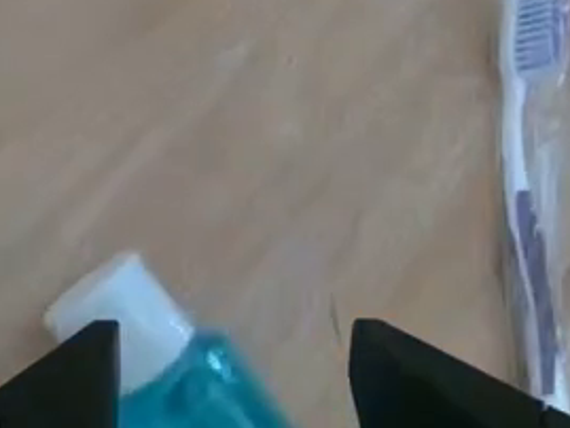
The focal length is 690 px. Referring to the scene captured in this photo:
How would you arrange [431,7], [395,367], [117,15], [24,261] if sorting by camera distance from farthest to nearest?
[431,7], [117,15], [24,261], [395,367]

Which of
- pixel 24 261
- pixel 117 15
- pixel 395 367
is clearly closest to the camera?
pixel 395 367

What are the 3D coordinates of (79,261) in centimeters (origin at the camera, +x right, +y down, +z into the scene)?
(-4.2, 1.0, 13.7)

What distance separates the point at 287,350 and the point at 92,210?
0.06m

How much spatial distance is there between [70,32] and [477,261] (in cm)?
13.1

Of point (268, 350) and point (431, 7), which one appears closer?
point (268, 350)

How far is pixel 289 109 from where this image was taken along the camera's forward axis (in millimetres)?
177

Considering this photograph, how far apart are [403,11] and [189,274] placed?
10.8cm

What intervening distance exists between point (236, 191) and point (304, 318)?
0.04m

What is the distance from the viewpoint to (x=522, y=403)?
8.1 cm

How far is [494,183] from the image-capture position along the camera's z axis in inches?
8.65

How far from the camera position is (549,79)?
222 millimetres

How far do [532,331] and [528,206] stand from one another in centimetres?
3.8

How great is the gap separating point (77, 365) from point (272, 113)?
10.3 cm

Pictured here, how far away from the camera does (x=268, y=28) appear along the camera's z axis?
0.18 metres

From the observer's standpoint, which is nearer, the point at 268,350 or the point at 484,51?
the point at 268,350

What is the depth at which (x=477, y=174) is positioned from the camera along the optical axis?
21.6 centimetres

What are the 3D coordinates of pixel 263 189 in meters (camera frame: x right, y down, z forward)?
(-0.006, -0.006, 0.168)

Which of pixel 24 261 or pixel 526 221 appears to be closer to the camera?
pixel 24 261

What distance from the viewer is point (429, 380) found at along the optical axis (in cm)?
8.5

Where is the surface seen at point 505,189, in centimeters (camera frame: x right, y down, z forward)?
(6.5, -0.7, 22.1)

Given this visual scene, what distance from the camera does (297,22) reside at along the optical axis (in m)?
0.18

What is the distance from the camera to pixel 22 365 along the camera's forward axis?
0.13m
